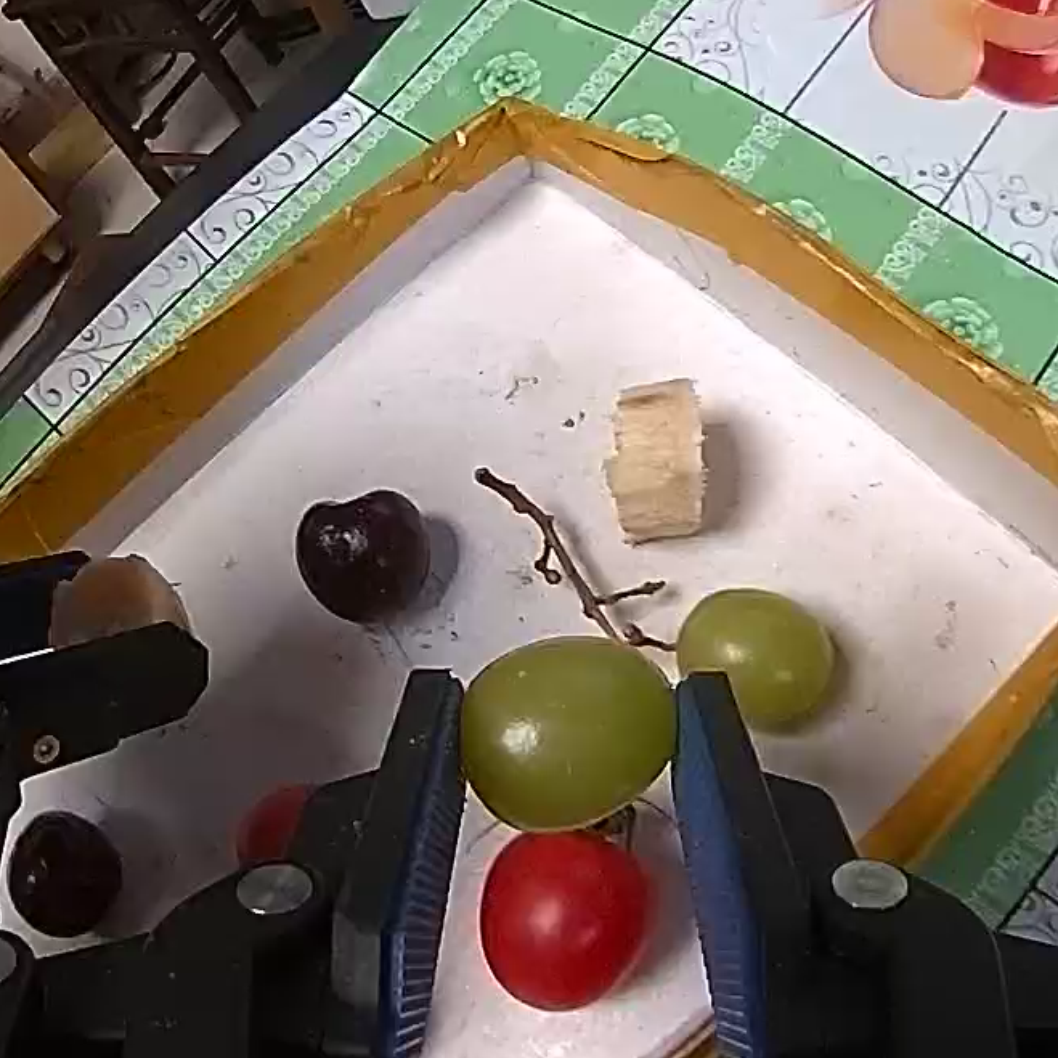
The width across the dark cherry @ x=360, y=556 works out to 28 millimetres.
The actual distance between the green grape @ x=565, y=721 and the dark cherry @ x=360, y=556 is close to 101 millimetres.
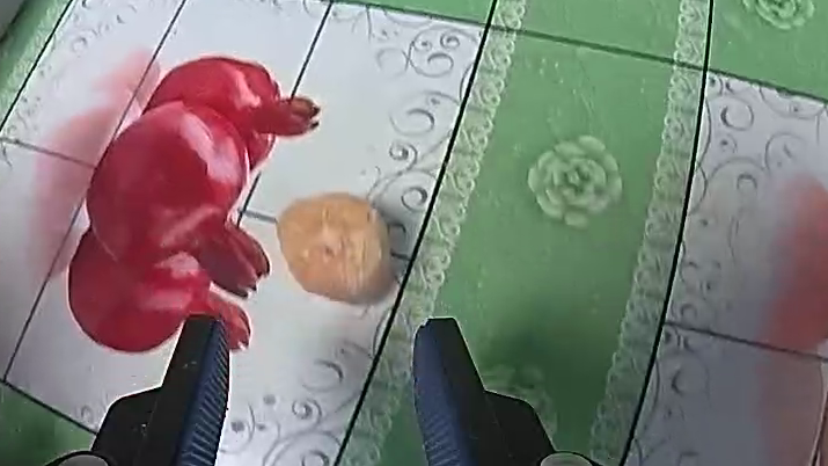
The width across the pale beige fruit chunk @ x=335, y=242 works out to 23 millimetres.
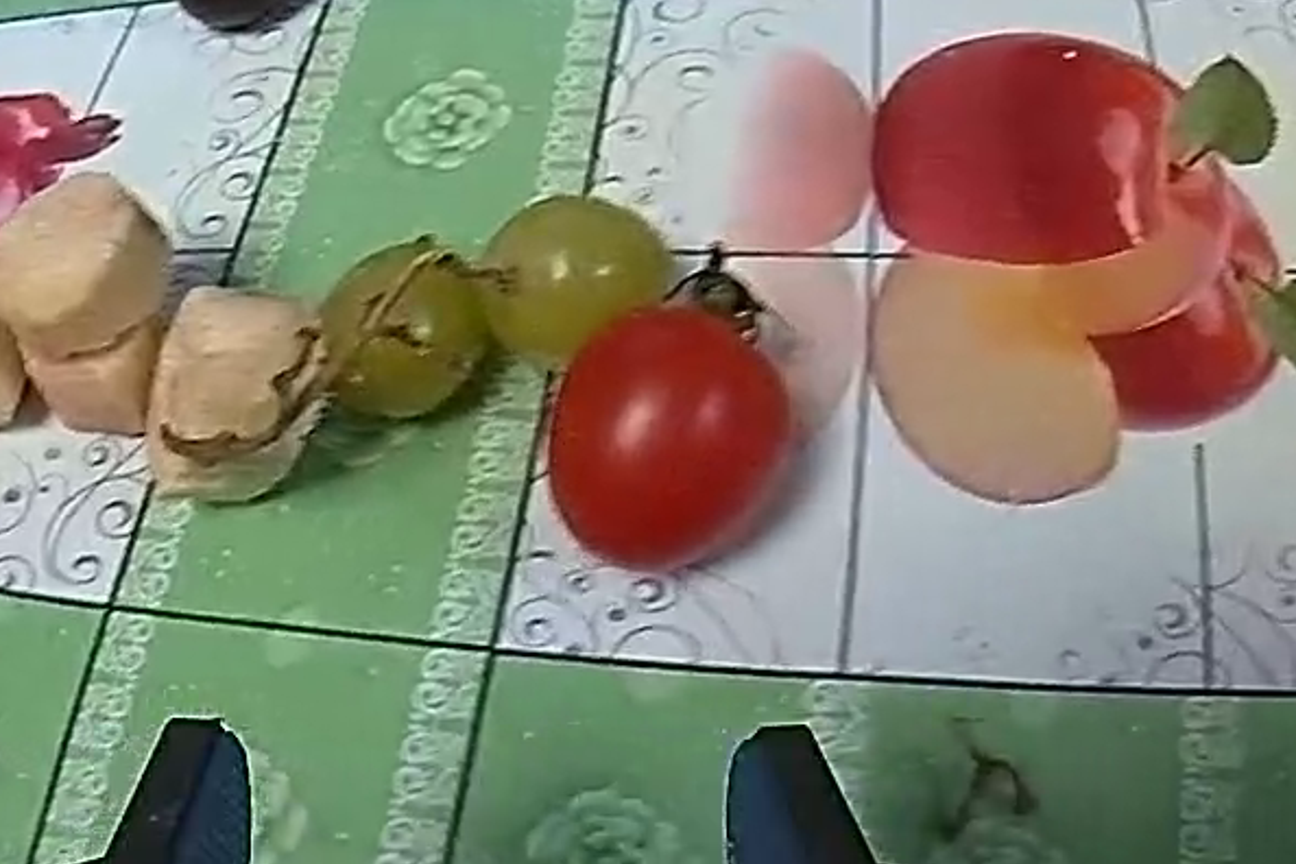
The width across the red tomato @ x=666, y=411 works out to 30 millimetres.
